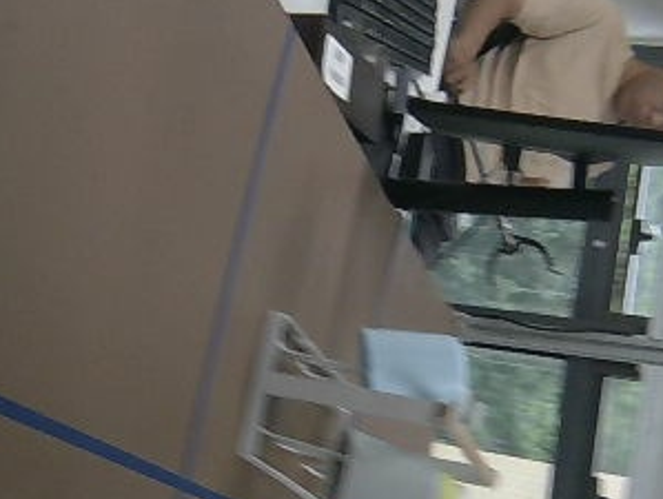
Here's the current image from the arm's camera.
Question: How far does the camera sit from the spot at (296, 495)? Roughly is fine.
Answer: 101 cm

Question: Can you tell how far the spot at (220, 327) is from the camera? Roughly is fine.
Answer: 82 cm

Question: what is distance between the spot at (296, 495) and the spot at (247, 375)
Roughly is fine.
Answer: 20 cm

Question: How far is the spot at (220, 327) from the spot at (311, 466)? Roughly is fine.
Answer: 28 cm

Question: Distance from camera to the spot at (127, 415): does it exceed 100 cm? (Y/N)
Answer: N

